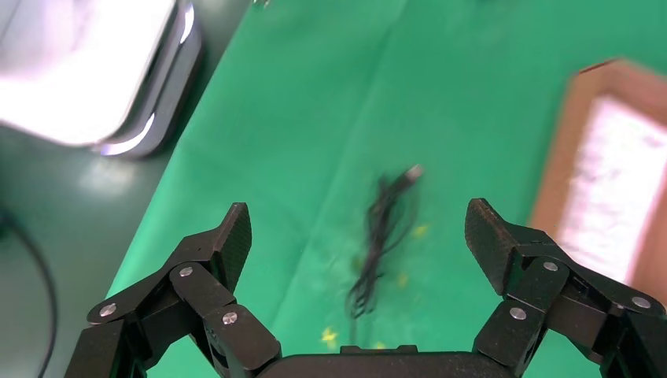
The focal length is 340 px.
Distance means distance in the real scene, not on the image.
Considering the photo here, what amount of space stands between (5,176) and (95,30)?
16.0 centimetres

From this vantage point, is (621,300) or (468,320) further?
(468,320)

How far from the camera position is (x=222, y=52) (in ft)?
1.150

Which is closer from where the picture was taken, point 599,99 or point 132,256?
point 132,256

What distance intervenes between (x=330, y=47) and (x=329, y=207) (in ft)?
0.555

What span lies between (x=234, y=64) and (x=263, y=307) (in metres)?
0.250

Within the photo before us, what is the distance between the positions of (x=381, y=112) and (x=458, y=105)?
92 mm

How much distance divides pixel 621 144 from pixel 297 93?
410 mm

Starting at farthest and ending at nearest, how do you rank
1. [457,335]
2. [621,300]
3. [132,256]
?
[457,335], [132,256], [621,300]

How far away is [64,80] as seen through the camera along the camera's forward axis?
0.313m

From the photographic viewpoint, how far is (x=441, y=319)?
0.391 m

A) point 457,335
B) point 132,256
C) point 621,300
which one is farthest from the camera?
point 457,335

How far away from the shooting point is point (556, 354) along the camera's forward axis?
0.416m

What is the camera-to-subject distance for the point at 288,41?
35.4 centimetres

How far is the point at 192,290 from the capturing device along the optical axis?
94 mm

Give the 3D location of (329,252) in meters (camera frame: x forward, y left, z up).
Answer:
(0.368, 0.006, -0.064)

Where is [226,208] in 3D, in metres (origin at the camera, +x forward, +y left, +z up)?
(0.346, 0.110, -0.016)

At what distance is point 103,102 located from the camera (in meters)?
0.316

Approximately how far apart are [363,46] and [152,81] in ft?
0.709

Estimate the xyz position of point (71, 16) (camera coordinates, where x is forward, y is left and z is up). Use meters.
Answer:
(0.313, 0.243, 0.163)

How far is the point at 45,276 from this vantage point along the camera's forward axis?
32.4 centimetres

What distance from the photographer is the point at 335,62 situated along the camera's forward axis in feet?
1.193

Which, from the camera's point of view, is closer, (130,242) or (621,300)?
(621,300)
